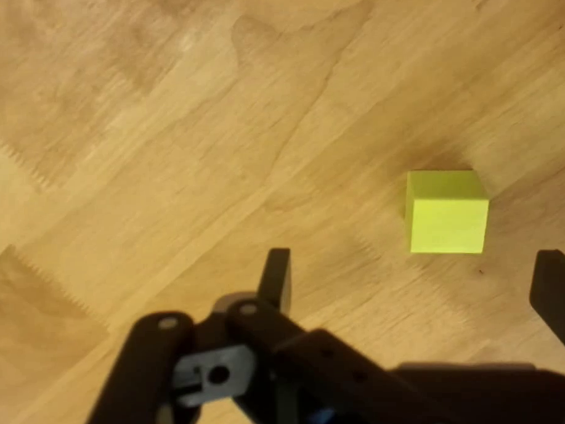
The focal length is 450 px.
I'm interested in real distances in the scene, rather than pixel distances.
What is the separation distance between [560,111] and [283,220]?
147mm

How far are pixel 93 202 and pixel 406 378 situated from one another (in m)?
0.212

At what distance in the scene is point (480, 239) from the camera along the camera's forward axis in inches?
8.05

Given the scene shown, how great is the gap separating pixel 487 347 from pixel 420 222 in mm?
111

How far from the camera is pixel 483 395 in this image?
8.5 centimetres

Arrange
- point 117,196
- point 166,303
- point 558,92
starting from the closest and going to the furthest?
point 558,92 → point 117,196 → point 166,303

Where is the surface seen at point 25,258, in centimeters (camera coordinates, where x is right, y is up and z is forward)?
(-14.7, -2.7, 27.5)

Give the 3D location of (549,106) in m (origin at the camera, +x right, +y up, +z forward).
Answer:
(0.127, 0.050, 0.204)

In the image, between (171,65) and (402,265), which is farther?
(402,265)

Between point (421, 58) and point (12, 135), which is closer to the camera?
point (421, 58)

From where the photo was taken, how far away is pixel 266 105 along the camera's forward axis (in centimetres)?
22.2

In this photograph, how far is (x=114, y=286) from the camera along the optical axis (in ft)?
0.903

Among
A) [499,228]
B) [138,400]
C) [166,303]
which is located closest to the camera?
[138,400]

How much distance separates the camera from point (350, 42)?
0.205 metres

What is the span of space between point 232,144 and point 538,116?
15.0cm

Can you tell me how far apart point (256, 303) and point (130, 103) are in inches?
5.98

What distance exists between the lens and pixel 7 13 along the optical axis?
223 mm

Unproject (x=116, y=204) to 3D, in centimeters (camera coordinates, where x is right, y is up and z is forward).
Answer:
(-8.9, 0.4, 25.4)

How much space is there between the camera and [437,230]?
0.674 feet

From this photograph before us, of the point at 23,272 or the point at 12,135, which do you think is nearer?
the point at 12,135

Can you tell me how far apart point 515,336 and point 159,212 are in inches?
8.52

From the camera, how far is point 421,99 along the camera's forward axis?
0.691 feet

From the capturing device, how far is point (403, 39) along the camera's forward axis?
202 millimetres
